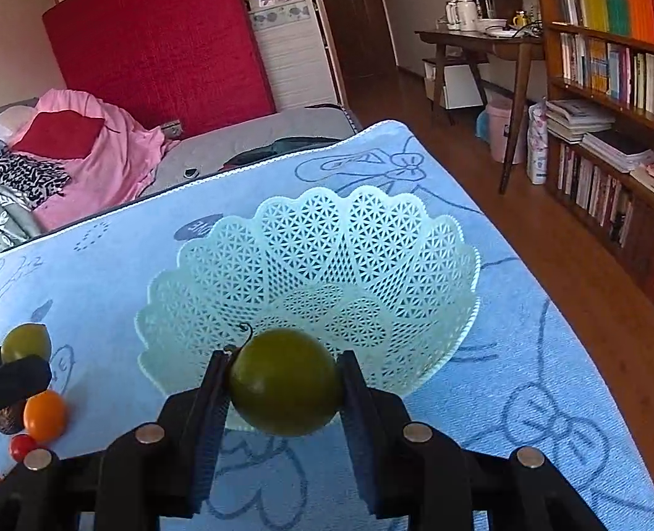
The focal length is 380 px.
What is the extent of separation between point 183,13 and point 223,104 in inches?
34.08

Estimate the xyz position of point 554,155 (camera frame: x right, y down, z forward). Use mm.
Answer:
(1114, -521, 1552)

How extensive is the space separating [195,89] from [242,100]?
0.406 m

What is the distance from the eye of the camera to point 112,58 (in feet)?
8.216

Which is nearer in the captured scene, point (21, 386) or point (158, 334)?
point (21, 386)

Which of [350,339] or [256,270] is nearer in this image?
[350,339]

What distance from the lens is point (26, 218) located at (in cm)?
95.6

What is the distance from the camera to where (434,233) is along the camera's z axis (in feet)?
0.838

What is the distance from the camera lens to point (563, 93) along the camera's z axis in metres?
1.339

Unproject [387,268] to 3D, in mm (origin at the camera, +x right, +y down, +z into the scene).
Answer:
(46, 2, 285)

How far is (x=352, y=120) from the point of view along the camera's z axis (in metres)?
1.908

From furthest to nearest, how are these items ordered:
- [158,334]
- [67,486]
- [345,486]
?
[158,334], [345,486], [67,486]

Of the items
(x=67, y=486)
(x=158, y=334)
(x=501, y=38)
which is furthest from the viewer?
(x=501, y=38)

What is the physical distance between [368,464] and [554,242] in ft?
5.237

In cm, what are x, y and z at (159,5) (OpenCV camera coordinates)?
(-126.6, -211.1, 231.4)

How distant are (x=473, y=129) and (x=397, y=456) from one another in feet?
9.164

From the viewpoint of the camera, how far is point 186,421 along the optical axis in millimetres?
81

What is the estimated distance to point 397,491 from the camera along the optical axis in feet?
0.214

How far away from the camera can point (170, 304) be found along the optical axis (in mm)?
256

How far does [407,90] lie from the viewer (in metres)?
3.682

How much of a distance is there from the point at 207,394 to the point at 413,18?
451.9 centimetres

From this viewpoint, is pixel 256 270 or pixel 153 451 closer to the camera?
pixel 153 451

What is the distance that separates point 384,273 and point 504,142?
6.625ft
